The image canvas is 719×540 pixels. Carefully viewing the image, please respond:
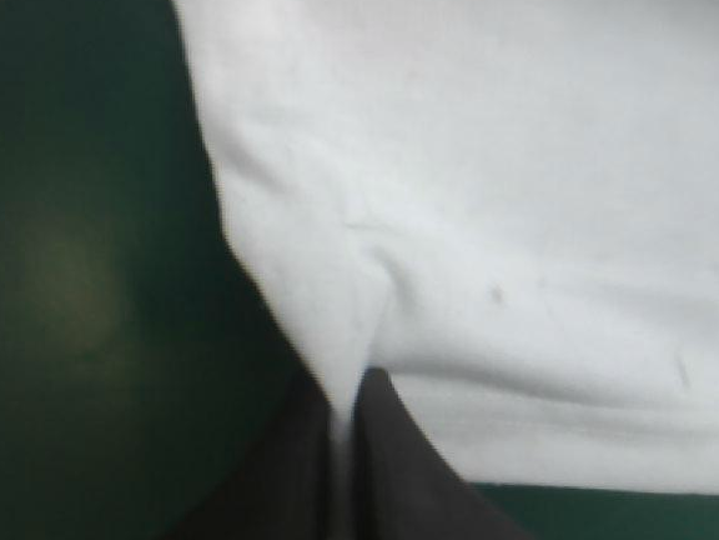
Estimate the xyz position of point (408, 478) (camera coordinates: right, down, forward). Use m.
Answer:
(0.006, 0.027, 0.081)

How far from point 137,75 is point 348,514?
99 mm

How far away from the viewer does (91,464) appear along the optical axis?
0.498 ft

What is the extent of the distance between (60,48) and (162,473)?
4.00 inches

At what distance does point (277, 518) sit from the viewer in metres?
0.071

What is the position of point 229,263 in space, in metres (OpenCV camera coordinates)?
(-0.030, -0.002, 0.142)

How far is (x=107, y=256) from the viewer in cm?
14.1

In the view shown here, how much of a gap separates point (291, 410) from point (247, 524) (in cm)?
3.0

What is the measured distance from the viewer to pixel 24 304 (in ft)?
0.466

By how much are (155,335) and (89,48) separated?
6.6 centimetres

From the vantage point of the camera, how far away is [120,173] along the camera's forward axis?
13.6 cm

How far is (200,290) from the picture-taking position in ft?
0.470

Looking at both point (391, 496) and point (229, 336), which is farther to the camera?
point (229, 336)

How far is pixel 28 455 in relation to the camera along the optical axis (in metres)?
0.151

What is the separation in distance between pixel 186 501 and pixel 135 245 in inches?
2.58

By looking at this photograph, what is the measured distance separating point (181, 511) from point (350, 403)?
7.5 centimetres

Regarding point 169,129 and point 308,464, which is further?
point 169,129

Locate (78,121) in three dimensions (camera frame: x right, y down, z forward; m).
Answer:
(-0.062, -0.033, 0.134)

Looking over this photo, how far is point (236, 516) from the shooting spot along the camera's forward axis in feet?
0.232

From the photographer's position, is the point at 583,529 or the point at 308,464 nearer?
the point at 308,464

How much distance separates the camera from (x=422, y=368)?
5.24 inches
